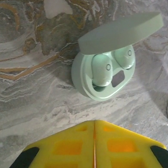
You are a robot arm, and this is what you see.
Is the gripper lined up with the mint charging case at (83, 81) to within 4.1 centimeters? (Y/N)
Y
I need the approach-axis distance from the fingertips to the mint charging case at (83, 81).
Looks like 1.0 inches.
